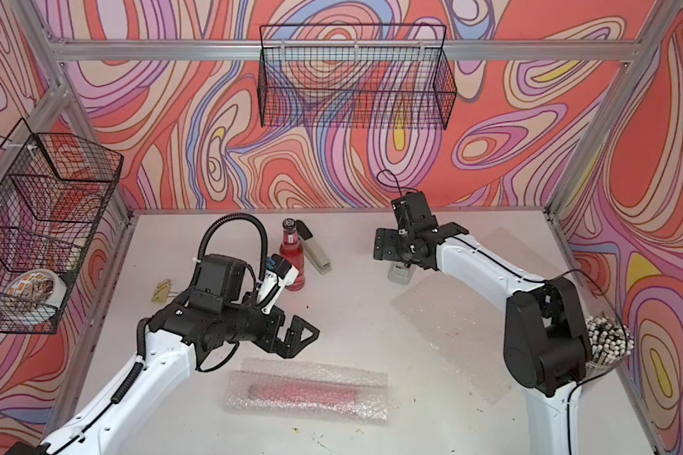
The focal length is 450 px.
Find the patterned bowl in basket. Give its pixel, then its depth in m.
(36, 294), 0.732 m
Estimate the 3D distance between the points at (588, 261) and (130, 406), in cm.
109.8
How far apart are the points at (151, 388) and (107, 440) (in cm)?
6.8
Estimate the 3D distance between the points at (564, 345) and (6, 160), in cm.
92.4
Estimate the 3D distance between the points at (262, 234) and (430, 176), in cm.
66.3
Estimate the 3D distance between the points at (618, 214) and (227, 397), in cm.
92.6
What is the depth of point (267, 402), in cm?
83.5
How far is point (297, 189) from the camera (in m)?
1.214
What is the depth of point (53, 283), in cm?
71.5
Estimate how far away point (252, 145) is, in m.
1.112
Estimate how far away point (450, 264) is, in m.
0.713
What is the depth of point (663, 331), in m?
0.871
